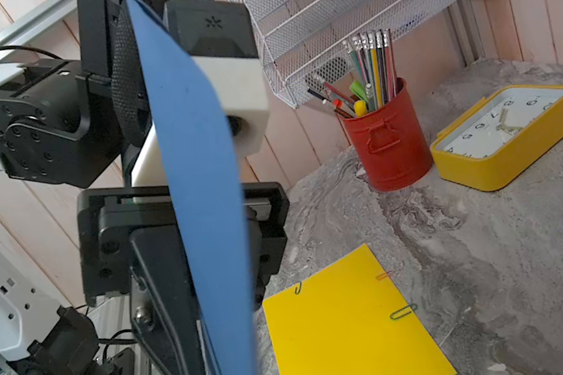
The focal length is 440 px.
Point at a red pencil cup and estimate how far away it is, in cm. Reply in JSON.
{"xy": [388, 139], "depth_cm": 57.3}
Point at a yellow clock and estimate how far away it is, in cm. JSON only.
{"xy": [518, 122], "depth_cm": 50.5}
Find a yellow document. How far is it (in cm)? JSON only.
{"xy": [362, 361], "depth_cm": 42.3}
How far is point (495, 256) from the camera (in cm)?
43.4
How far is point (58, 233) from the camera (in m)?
0.813
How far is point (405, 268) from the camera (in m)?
0.487
